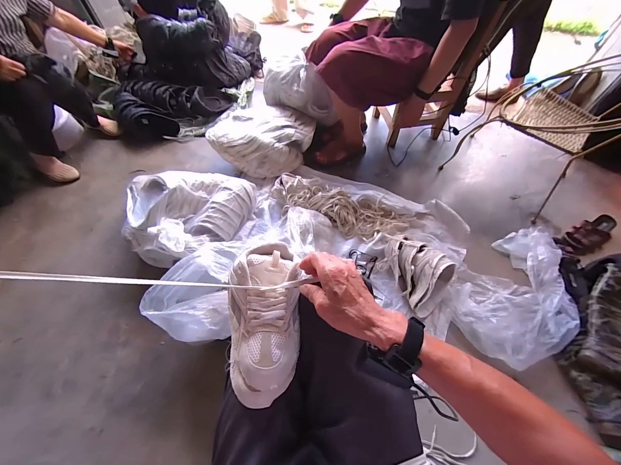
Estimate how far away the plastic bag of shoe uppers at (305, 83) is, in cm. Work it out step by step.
Edge pixels: (263, 90), (330, 90)
Real size ~ 31.4 cm
Size in pixels = 330 - 263 = 67 px
Focal length ~ 270 px
Depth = focal length * real size / size in pixels = 270 * 31.4 / 67 = 126.5 cm
